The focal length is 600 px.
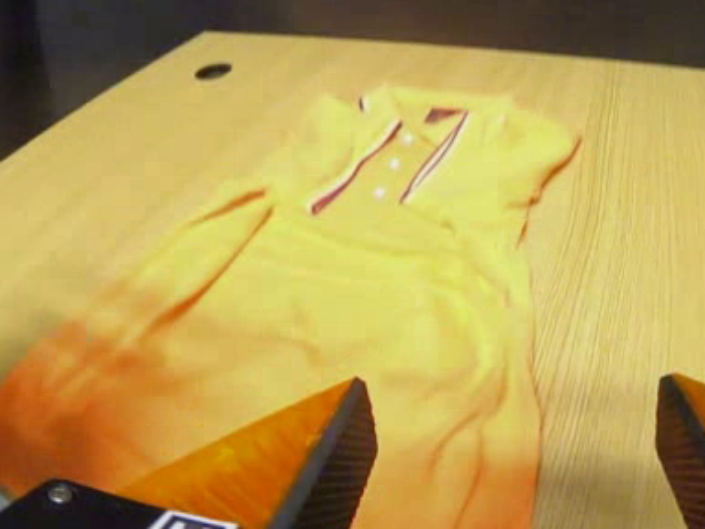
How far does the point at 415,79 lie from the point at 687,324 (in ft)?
1.534

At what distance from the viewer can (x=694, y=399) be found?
4.92 inches

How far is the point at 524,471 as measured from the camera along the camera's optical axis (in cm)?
27.5

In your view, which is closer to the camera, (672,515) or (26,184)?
(672,515)

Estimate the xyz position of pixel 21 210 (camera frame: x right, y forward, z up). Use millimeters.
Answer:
(-356, 556, 39)

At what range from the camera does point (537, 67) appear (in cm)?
65.6

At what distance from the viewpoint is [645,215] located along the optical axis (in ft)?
1.356

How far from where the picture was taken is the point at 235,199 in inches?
18.77

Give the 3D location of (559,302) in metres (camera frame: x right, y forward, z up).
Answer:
(0.129, 0.362, -0.031)

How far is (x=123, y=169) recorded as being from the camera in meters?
0.590

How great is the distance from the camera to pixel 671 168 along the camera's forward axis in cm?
45.6

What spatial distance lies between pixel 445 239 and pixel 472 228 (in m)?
0.022

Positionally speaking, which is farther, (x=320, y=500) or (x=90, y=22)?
(x=90, y=22)

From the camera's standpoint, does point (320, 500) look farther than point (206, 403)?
No

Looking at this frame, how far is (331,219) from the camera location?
448 mm

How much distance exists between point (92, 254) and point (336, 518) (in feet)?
1.383

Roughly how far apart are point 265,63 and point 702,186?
23.44 inches

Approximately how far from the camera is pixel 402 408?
0.313m

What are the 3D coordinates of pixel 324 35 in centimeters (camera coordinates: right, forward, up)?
(-5.4, 81.4, 37.5)

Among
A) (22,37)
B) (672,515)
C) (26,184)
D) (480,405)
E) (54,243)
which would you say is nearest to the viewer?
(672,515)

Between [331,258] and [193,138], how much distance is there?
0.302 metres

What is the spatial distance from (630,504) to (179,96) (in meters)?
0.707

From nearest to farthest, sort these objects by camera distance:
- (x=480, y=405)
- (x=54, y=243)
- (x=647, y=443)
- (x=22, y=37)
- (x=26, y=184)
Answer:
(x=647, y=443), (x=480, y=405), (x=54, y=243), (x=26, y=184), (x=22, y=37)
